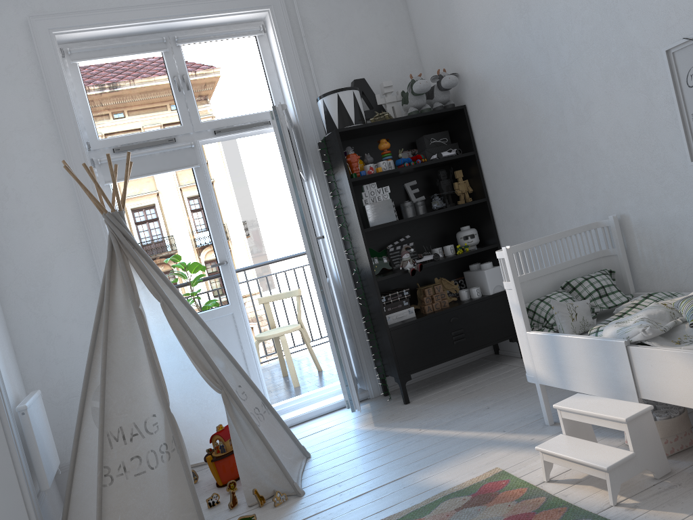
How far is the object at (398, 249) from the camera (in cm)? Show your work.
Edge pixels: (389, 259), (414, 245)
Real size: about 18.7 cm
Size in pixels = sqrt((414 - 389)^2 + (259 - 245)^2) = 29 px
Focal length: about 600 px
Distance from the camera = focal length * real size / size in pixels = 600 * 18.7 / 29 = 386.9 cm
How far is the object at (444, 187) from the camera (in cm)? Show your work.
Edge pixels: (442, 168), (448, 206)
Real size: about 25.4 cm
Size in pixels = sqrt((448 - 442)^2 + (206 - 168)^2) = 38 px
Distance from the camera = focal length * real size / size in pixels = 600 * 25.4 / 38 = 401.1 cm
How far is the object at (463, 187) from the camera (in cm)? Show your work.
Edge pixels: (458, 170), (467, 202)
Real size: about 22.1 cm
Size in pixels = sqrt((467 - 458)^2 + (202 - 170)^2) = 33 px
Distance from the camera = focal length * real size / size in pixels = 600 * 22.1 / 33 = 401.8 cm
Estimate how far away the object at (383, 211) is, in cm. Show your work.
Edge pixels: (367, 216), (394, 209)
Real size: about 17.6 cm
Size in pixels = sqrt((394 - 367)^2 + (216 - 209)^2) = 28 px
Distance from the camera = focal length * real size / size in pixels = 600 * 17.6 / 28 = 377.1 cm
